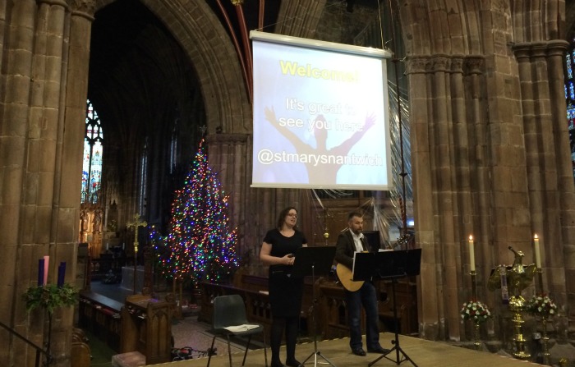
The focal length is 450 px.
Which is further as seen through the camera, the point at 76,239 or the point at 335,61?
the point at 335,61

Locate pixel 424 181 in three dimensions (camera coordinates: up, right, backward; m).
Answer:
(0.03, 2.11, -7.00)

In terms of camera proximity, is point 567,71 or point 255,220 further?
point 567,71

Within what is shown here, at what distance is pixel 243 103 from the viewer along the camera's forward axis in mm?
14227

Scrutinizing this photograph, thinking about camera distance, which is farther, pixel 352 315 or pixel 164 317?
pixel 164 317

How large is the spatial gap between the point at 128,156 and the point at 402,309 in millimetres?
22822

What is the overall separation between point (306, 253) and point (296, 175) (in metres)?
2.45

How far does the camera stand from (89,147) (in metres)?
27.1

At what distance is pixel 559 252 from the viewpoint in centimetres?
686

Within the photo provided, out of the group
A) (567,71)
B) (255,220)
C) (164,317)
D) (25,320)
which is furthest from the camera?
(567,71)

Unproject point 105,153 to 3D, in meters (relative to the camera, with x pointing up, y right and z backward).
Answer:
(1.81, -10.86, -27.12)

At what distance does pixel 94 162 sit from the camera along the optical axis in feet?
89.6

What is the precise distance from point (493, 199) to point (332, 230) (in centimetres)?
765

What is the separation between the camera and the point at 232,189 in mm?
13789

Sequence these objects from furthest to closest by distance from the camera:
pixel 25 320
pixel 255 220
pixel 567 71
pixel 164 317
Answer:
pixel 567 71 → pixel 255 220 → pixel 164 317 → pixel 25 320

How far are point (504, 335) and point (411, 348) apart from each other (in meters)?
2.26

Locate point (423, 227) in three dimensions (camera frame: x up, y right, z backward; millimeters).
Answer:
(-658, 2054, -6867)

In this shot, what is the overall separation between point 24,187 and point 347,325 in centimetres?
515

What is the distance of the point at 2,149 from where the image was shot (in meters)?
4.43

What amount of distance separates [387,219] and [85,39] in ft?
31.2

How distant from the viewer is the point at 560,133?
7141 millimetres

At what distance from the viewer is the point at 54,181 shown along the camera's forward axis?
15.7 feet

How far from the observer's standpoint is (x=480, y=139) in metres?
7.14
